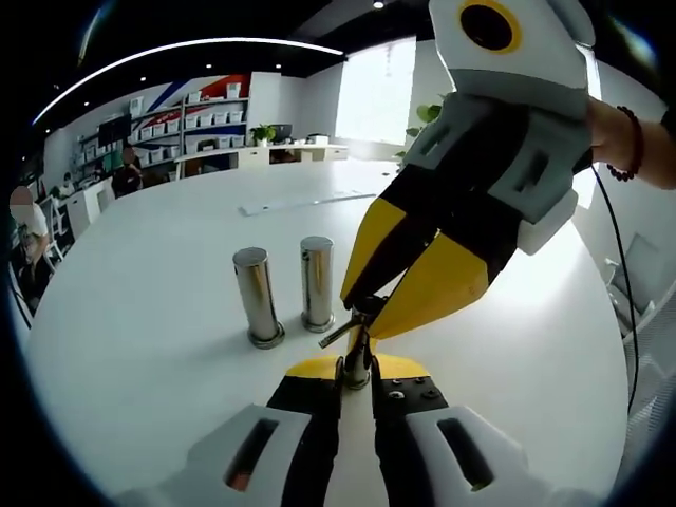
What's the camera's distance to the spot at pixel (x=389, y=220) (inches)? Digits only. 3.6
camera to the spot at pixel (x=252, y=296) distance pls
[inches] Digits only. 4.5
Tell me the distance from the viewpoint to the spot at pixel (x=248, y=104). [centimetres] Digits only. 364.7
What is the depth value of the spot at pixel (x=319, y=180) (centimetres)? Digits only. 60.3
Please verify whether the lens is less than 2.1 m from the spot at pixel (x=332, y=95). No
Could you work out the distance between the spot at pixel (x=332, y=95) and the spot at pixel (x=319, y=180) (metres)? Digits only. 4.369
